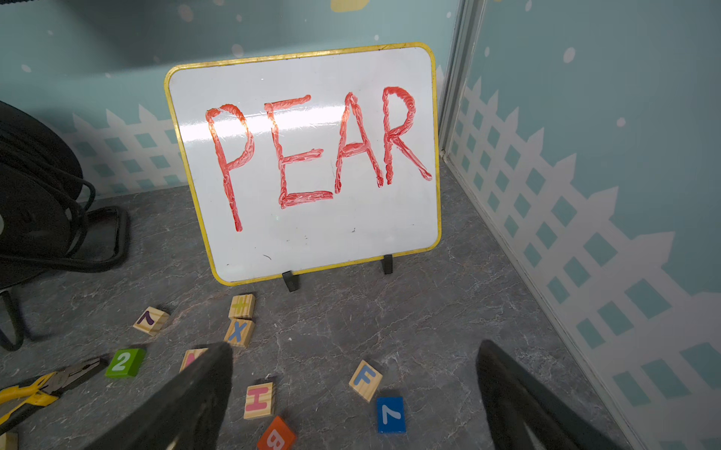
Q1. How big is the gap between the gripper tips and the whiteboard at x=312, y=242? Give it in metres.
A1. 0.295 m.

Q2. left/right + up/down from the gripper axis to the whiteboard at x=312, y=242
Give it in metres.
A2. 0.067 m to the left, 0.114 m down.

